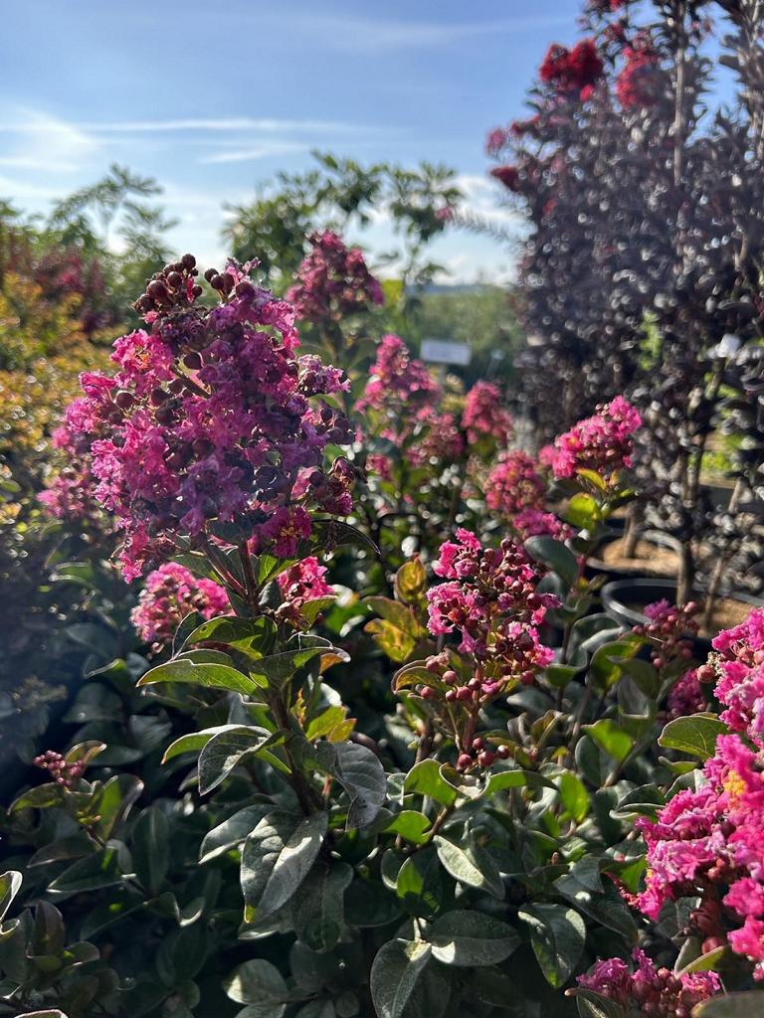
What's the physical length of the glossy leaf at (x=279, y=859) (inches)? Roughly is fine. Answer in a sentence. I'd guess 3 inches.
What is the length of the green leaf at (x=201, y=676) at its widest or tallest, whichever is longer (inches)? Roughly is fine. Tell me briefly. around 2 inches
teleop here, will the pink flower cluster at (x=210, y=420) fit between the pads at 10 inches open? yes
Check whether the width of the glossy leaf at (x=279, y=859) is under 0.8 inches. no
